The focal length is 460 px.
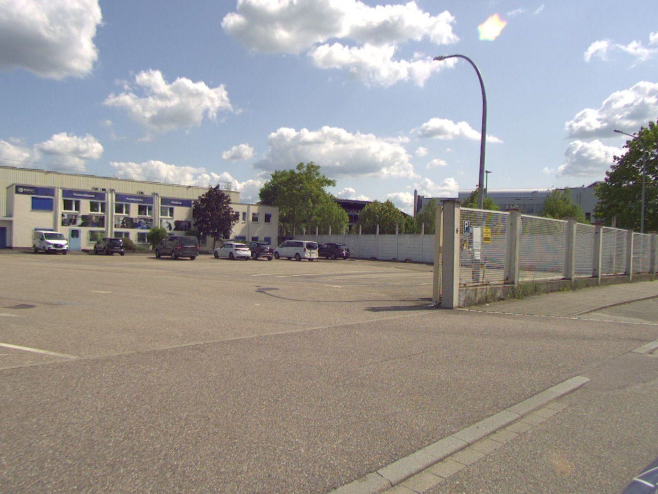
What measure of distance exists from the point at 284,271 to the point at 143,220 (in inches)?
1221

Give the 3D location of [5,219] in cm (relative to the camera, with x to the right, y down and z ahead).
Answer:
(-3134, -254, 4184)

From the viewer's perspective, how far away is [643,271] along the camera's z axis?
24.0 meters

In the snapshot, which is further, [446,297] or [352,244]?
[352,244]

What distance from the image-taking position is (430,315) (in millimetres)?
10026

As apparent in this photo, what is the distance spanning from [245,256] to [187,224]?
17.5 m

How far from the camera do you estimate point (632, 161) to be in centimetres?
4324

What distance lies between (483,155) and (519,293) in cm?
391

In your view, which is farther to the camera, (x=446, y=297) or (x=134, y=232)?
(x=134, y=232)

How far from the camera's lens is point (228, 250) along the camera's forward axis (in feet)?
129

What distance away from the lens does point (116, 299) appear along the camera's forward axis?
11.1m

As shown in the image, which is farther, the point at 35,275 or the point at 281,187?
the point at 281,187

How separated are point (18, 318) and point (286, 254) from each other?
37.8 metres

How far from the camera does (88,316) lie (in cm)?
855

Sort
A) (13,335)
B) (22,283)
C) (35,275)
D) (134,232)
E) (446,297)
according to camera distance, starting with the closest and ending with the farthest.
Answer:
(13,335)
(446,297)
(22,283)
(35,275)
(134,232)

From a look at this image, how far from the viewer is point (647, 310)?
512 inches

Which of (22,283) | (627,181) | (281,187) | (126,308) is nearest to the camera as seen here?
(126,308)

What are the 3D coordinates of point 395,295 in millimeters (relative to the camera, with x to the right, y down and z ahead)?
(1884, 1352, 13720)

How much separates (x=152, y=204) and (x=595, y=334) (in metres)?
49.3

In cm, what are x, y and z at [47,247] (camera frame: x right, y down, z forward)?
(-2454, 2, 3804)

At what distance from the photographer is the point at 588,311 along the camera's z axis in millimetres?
11928

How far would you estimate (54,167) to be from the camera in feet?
181

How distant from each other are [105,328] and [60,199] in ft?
146
